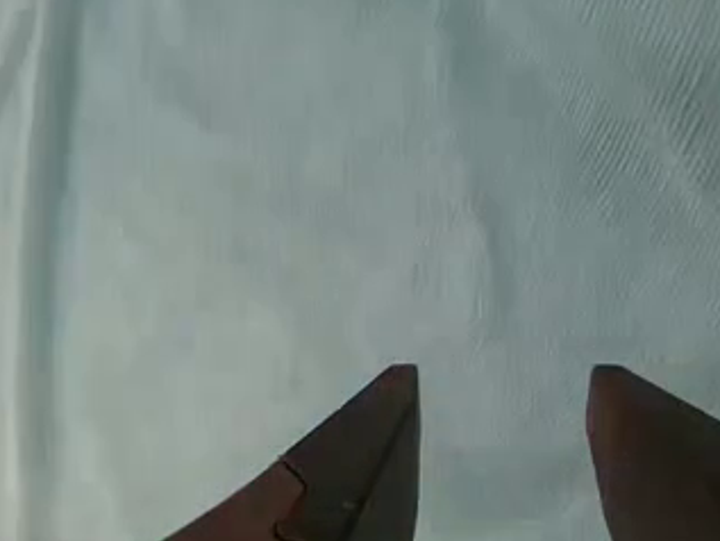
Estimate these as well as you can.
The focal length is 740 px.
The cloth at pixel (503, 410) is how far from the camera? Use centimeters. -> approximately 15.4 centimeters
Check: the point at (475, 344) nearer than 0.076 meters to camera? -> nope
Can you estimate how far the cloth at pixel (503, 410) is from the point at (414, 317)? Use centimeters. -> approximately 2.8 centimeters
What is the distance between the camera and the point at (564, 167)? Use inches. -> approximately 5.8 inches
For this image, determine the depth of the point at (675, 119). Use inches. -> approximately 5.3 inches
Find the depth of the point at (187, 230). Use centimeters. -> approximately 19.8 centimeters
